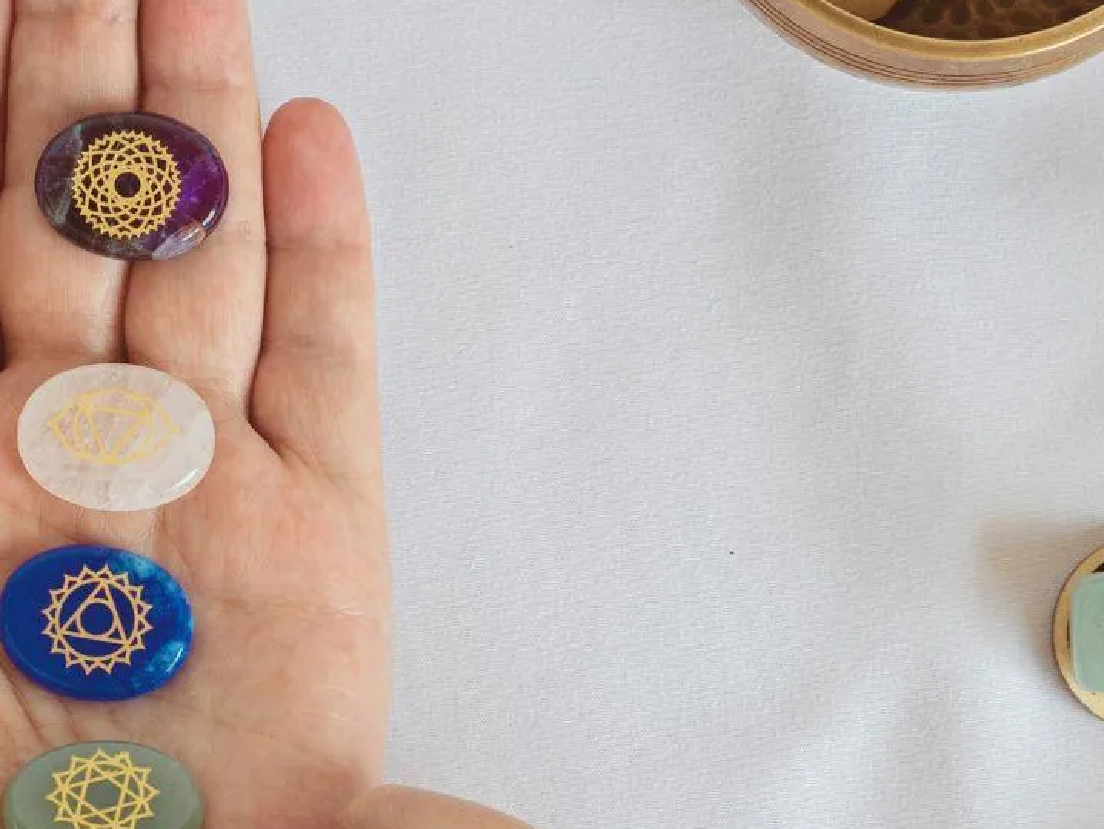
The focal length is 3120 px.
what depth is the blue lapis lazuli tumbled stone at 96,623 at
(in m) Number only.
0.444
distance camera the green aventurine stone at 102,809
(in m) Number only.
0.430
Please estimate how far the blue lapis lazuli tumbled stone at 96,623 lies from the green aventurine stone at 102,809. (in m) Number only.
0.030
